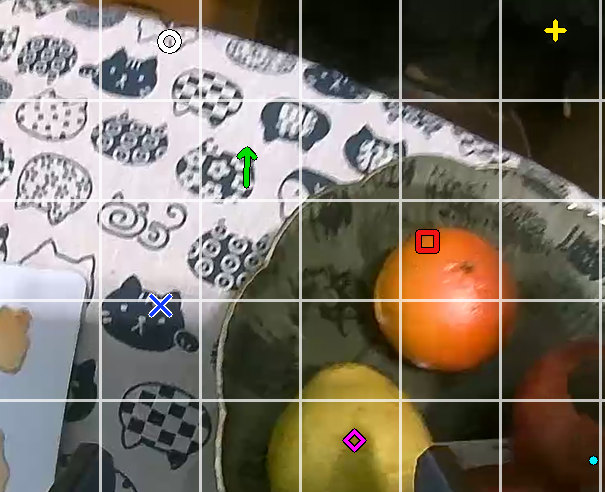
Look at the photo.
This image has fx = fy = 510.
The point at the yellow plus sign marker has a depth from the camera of 497 mm.
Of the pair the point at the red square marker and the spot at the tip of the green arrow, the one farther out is the spot at the tip of the green arrow.
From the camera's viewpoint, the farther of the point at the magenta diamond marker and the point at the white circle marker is the point at the white circle marker.
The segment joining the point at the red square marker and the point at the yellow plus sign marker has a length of 448 mm.
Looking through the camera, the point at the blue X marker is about 228 mm away.
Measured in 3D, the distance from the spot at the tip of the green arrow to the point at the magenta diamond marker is 172 mm.
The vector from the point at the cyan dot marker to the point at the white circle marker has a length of 309 mm.
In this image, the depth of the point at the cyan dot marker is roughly 158 mm.
